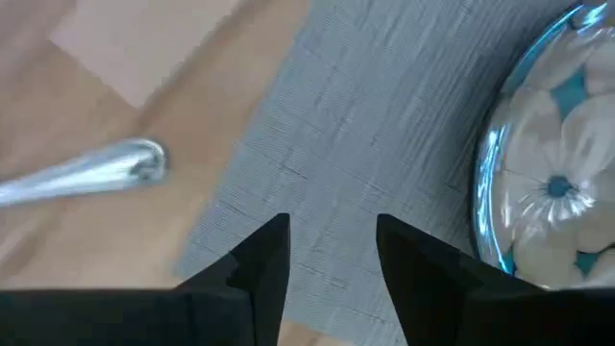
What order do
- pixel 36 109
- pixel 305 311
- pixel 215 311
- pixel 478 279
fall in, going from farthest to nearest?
1. pixel 305 311
2. pixel 36 109
3. pixel 478 279
4. pixel 215 311

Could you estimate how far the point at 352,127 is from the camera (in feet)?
0.531

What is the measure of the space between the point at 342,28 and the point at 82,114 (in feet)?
0.409

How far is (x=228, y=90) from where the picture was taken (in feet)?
0.474

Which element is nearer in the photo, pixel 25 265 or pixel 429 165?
pixel 25 265

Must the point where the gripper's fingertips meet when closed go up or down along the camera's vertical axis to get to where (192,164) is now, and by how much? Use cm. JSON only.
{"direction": "up", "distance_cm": 2.4}

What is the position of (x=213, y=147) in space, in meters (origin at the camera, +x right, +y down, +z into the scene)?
(-0.045, -0.014, 0.147)

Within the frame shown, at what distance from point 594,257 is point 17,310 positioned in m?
0.284

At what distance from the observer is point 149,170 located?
141 mm

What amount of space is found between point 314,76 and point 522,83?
4.62 inches

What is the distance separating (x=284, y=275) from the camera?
0.091 metres

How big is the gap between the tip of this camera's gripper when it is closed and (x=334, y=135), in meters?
0.065

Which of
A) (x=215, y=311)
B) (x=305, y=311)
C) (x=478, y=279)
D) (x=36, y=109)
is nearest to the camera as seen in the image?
(x=215, y=311)

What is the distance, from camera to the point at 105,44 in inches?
5.11

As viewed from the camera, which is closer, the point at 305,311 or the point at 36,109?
the point at 36,109

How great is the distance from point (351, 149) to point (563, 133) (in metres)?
0.132

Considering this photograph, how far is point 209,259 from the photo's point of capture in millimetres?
154

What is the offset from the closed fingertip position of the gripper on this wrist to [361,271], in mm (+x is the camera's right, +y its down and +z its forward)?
(19, 35, 66)

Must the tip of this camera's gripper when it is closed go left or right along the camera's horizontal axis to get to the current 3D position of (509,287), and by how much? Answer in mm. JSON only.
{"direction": "right", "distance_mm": 29}

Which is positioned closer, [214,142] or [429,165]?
[214,142]

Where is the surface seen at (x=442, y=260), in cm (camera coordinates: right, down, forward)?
(3.0, 1.9, 7.0)

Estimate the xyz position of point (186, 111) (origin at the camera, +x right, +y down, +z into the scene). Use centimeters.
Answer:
(-5.6, -3.0, 14.2)

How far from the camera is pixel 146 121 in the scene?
13.8 cm

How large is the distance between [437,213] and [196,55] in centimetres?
15.3

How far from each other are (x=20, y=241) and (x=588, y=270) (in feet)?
1.054

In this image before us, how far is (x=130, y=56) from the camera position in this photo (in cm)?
13.3

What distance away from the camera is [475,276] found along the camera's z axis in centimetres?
6.4
